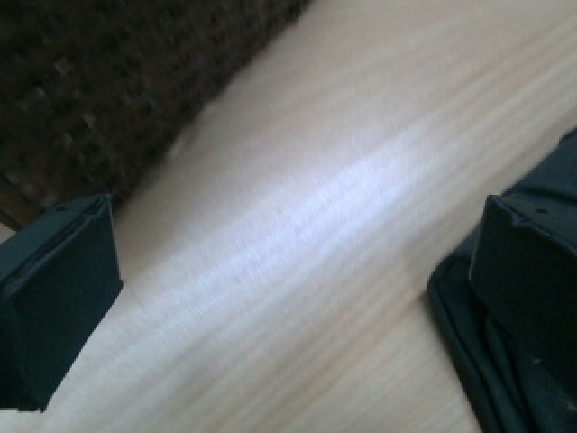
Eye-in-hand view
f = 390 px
what is distance of pixel [195, 215] to the camera -> The depth of pixel [195, 215] is 18 centimetres.
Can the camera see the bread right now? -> no
Give the pixel coordinates of the basket. Don't guess: give "unknown" if it isn't shown. -> [51, 82]
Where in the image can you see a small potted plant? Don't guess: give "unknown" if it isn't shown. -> unknown
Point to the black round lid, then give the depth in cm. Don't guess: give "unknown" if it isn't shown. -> unknown
